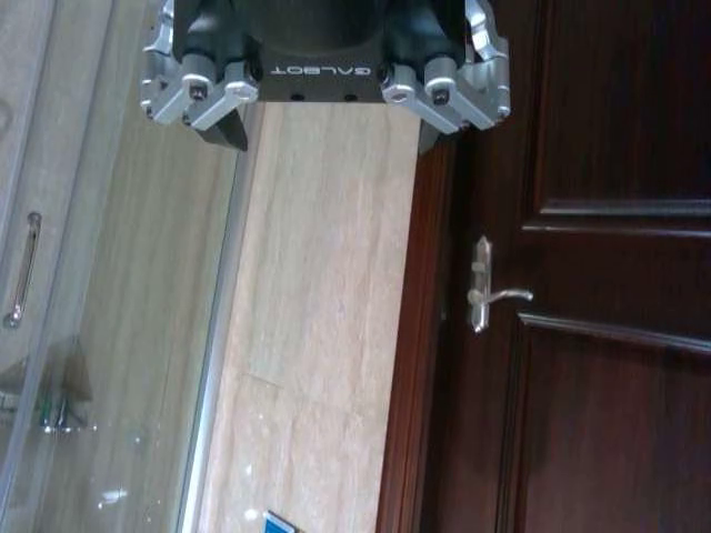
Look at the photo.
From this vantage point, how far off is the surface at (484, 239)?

about 0.700m

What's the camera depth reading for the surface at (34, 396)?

about 0.634m

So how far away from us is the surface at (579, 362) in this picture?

about 0.603m

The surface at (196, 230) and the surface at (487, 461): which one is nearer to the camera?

the surface at (487, 461)

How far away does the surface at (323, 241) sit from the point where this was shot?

about 0.804m

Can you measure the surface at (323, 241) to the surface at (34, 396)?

about 0.564m

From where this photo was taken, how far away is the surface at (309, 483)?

about 0.737m

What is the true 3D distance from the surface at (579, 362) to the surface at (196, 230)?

about 0.829m

